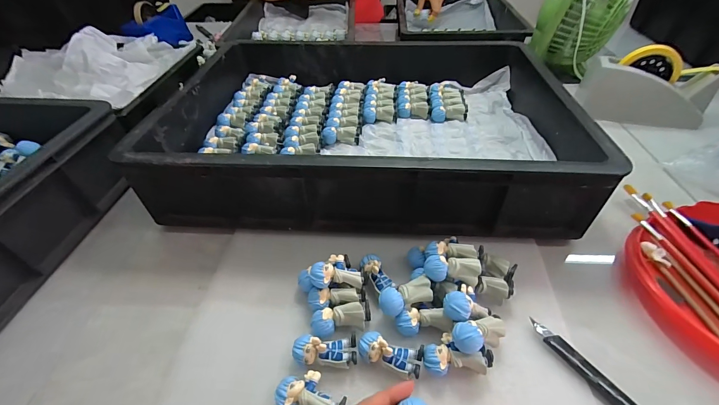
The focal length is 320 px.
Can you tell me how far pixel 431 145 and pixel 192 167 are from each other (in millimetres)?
352

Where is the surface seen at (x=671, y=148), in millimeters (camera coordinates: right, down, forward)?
(556, -96, 563)

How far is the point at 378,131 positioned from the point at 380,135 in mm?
12

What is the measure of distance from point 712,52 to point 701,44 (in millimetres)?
33

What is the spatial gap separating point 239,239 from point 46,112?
1.438 ft

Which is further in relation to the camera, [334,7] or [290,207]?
[334,7]

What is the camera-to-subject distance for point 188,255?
42.6 cm

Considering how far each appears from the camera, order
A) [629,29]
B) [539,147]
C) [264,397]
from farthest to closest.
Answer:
[629,29] > [539,147] > [264,397]

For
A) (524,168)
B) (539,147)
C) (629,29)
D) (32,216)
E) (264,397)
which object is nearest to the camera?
(264,397)

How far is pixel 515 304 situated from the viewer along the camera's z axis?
0.36 metres

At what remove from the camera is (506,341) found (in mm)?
335

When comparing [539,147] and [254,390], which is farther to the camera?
[539,147]

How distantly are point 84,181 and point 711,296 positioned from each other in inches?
30.88

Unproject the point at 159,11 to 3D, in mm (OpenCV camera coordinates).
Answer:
(-541, -516, 881)

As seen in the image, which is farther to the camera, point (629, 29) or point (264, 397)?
point (629, 29)

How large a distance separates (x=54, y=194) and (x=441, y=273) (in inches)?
18.65

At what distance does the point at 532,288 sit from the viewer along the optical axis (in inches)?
14.69

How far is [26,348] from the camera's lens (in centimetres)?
35.0

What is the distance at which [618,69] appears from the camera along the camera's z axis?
590 mm

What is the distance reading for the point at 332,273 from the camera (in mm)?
348

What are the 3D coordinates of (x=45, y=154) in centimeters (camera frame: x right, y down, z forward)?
(-37.6, -5.7, 39.2)

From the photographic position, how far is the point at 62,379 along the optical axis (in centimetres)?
32.7

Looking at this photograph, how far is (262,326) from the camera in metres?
0.35
